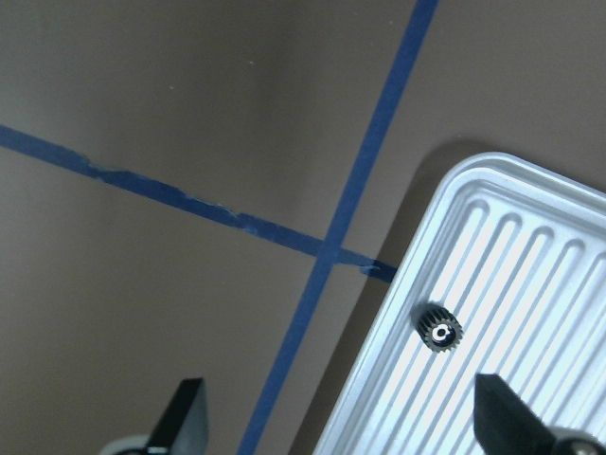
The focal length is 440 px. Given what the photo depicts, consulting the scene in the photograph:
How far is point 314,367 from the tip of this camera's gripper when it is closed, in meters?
0.090

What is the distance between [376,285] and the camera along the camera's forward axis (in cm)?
23.7

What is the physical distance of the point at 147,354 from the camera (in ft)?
0.795

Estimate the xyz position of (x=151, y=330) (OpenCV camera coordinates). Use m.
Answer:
(-0.084, 0.056, 0.239)

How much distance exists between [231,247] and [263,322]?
45 millimetres

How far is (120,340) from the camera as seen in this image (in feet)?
0.788

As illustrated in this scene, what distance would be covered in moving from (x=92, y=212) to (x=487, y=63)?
209mm

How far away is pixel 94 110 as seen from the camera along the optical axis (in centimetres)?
21.2

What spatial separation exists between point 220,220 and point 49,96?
0.100 m

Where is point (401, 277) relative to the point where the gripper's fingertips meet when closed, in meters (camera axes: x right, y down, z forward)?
(0.039, -0.031, 0.072)

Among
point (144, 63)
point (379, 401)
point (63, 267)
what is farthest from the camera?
point (379, 401)

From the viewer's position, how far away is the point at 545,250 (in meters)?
0.234

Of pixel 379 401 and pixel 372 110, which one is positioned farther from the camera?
pixel 379 401

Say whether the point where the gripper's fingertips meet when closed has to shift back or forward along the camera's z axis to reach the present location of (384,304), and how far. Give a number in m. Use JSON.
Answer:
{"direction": "forward", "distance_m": 0.073}

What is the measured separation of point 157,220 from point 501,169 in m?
0.175

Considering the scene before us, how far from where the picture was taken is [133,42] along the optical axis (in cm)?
20.6

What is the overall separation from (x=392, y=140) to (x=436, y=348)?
11.0 cm

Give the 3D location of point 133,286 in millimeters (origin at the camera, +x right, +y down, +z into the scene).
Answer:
(-91, 31, 233)

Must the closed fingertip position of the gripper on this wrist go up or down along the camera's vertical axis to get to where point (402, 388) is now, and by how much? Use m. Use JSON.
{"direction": "down", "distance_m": 0.033}

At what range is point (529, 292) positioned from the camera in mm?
239

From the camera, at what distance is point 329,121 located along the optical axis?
0.712 feet

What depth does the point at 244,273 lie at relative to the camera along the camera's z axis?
0.233 metres

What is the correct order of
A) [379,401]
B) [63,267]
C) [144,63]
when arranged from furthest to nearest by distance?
1. [379,401]
2. [63,267]
3. [144,63]

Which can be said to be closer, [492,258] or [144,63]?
[144,63]

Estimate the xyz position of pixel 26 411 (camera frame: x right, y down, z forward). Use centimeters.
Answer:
(-15.9, 10.5, 24.9)

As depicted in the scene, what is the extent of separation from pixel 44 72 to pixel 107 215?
0.073 metres

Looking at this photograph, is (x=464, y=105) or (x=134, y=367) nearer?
(x=464, y=105)
